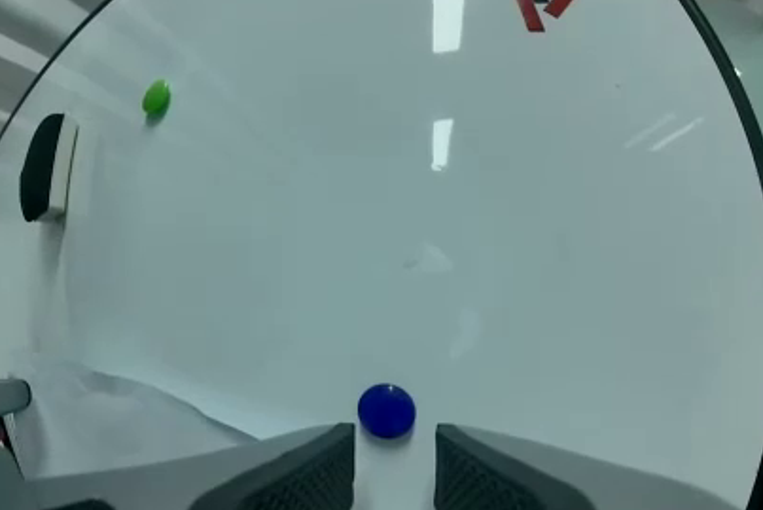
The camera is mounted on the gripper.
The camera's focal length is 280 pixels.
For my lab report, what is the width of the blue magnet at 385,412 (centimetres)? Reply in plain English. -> My estimate is 2.9 cm.
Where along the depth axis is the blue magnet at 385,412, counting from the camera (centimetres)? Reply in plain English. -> 13.6 cm, roughly.
